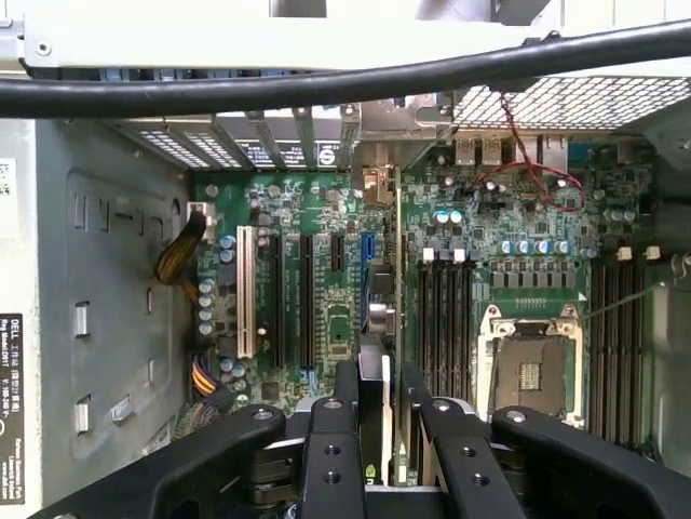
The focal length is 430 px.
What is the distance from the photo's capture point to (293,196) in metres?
0.29

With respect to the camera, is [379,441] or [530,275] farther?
[530,275]

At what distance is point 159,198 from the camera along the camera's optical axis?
0.798 ft

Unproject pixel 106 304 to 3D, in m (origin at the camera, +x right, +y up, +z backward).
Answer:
(-0.105, -0.018, -0.186)

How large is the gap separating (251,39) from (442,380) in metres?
0.24

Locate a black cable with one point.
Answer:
(323,81)

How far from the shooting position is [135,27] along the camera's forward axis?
13.5cm

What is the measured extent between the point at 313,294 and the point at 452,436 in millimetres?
201

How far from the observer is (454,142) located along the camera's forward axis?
280mm

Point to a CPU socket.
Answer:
(528, 373)

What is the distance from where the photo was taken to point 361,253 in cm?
28.6

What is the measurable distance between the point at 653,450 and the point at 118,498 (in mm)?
351

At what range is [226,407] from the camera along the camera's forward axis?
229 millimetres

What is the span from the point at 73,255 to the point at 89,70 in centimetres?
6.8

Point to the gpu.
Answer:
(397, 323)

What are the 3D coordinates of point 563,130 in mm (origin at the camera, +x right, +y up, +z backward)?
(132, 81, -255)

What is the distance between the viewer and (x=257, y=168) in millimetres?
283

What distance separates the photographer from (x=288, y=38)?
5.41 inches

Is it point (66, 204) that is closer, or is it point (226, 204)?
point (66, 204)

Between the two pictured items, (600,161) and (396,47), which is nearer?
(396,47)
